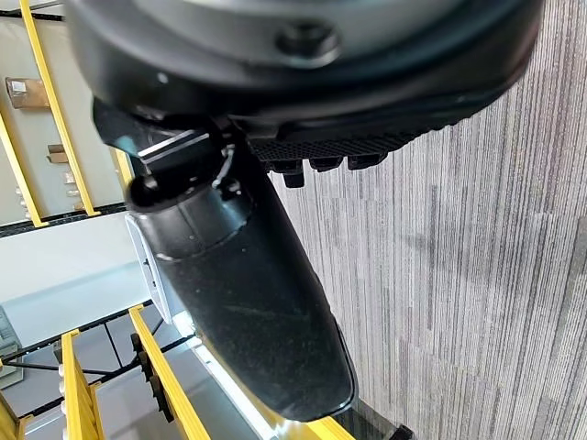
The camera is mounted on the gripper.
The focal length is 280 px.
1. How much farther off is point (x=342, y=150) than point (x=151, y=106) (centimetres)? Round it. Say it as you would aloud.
four centimetres
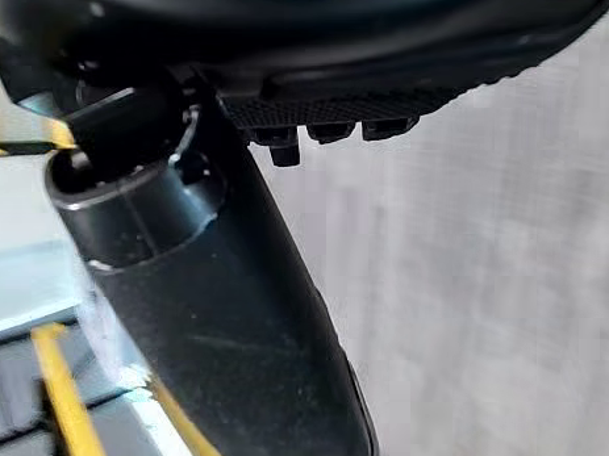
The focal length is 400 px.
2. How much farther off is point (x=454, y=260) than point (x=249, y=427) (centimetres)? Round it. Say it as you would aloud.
sixty-eight centimetres
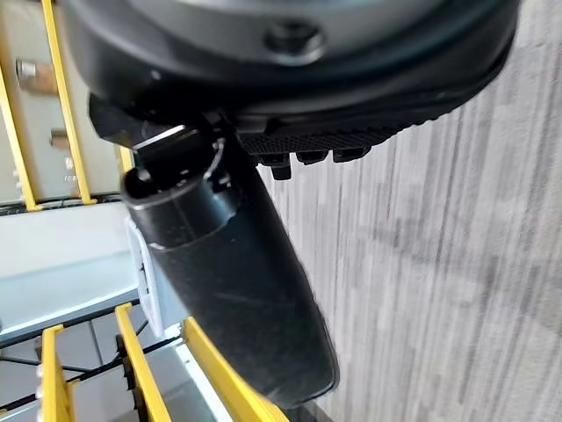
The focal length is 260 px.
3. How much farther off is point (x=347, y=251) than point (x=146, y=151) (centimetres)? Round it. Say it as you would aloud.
eighty-two centimetres
